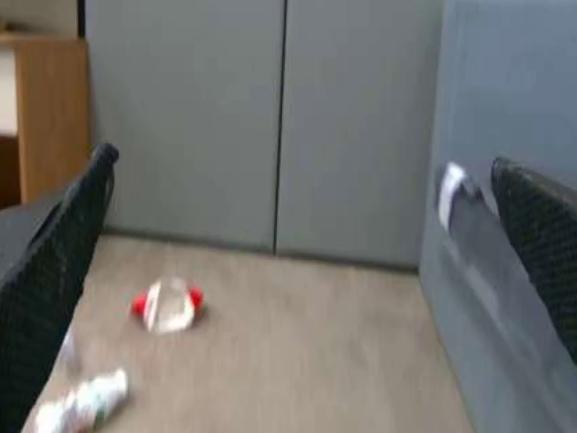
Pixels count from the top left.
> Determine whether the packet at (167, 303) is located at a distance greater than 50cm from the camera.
yes
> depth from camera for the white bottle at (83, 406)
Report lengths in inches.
about 25in
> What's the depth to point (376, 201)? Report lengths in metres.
about 1.19m
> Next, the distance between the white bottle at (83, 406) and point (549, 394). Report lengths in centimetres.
about 59cm
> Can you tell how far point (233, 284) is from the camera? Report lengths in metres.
about 1.09m
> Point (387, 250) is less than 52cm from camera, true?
no
